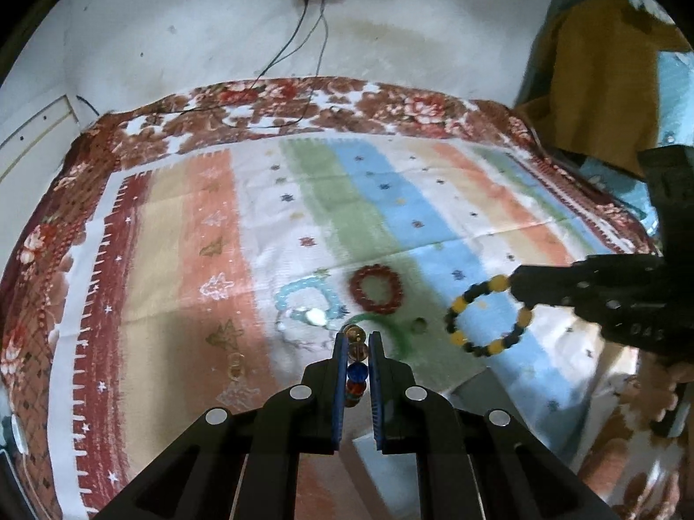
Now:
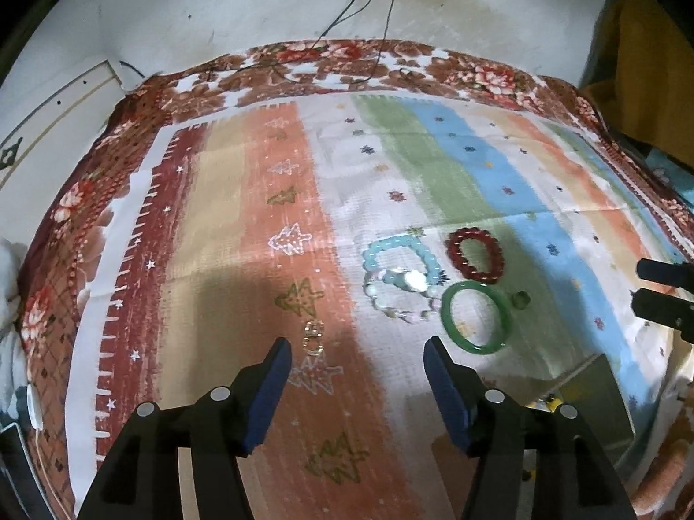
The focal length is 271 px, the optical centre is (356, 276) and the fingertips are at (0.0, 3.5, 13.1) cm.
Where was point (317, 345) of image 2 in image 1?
[239, 372]
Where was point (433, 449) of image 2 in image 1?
[336, 452]
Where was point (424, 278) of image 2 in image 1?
[325, 314]
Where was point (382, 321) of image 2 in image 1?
[290, 351]
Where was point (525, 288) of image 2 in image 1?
[424, 314]
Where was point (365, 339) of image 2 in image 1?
[276, 366]
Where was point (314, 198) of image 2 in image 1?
[237, 248]
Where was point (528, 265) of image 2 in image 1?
[428, 293]
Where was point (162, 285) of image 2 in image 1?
[119, 327]
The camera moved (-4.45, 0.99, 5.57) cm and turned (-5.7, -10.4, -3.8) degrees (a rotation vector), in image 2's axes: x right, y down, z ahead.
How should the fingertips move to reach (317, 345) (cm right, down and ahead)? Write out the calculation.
Same point in image 1: (239, 372)
Lens distortion: too large to triangulate
Estimated depth ≈ 20.8 cm
Right of the camera = (x - centre x) · depth / focal length = (317 - 356) · 20.8 / 271 = -3.0 cm
Down from the camera = (y - centre y) · depth / focal length = (345 - 276) · 20.8 / 271 = 5.3 cm
From the fingertips = (right, down, depth) - fingertips = (-3.0, 5.3, 20.8) - (0.0, 3.5, 13.1) = (-3.0, 1.8, 7.7) cm
Between the fingers? no
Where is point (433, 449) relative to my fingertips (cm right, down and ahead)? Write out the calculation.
Same point in image 1: (336, 452)
Lens distortion: too large to triangulate
Estimated depth ≈ 16.3 cm
Right of the camera ≈ 5.6 cm
Down from the camera ≈ 12.6 cm
From the fingertips = (right, down, depth) - fingertips = (5.6, 12.6, 16.3) - (0.0, 3.5, 13.1) = (5.6, 9.1, 3.2) cm
Between the fingers? no
